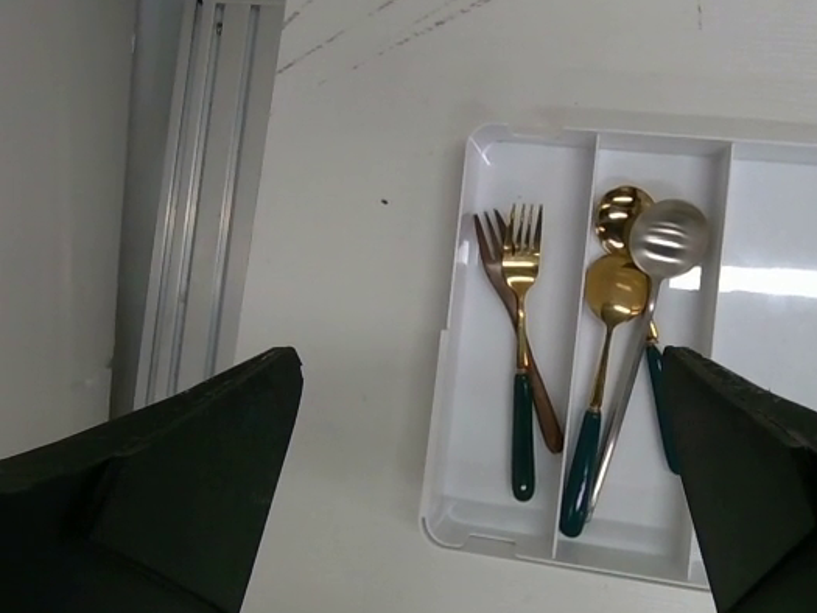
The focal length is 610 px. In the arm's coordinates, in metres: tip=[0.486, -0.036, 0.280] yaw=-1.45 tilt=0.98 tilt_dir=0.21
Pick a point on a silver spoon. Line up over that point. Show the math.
Silver spoon: at (669, 234)
Where the gripper would land: (541, 350)
Error right in the image ≈ 0.081 m
Error up in the image ≈ 0.070 m
Image right, in the arm's axes = (cos(yaw), sin(yaw)) = (cos(-1.45), sin(-1.45)) = (0.121, -0.993)
Image up, in the arm's axes = (-sin(yaw), cos(yaw)) = (0.993, 0.121)
Move = error right × image right + error up × image up = 0.081 × (0.121, -0.993) + 0.070 × (0.993, 0.121) = (0.079, -0.072) m
New position = tip + move = (0.486, -0.036) + (0.079, -0.072) = (0.565, -0.108) m
Distance to move = √(0.079² + (-0.072)²) = 0.107 m
Lined up already (within 0.02 m)? 0.107 ≥ 0.02, so no
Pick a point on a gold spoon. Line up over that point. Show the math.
Gold spoon: at (617, 288)
Where the gripper would land: (541, 350)
Error right in the image ≈ 0.049 m
Error up in the image ≈ 0.038 m
Image right, in the arm's axes = (cos(yaw), sin(yaw)) = (cos(-1.45), sin(-1.45)) = (0.121, -0.993)
Image up, in the arm's axes = (-sin(yaw), cos(yaw)) = (0.993, 0.121)
Move = error right × image right + error up × image up = 0.049 × (0.121, -0.993) + 0.038 × (0.993, 0.121) = (0.044, -0.044) m
New position = tip + move = (0.486, -0.036) + (0.044, -0.044) = (0.530, -0.080) m
Distance to move = √(0.044² + (-0.044)²) = 0.062 m
Lined up already (within 0.02 m)? 0.062 ≥ 0.02, so no
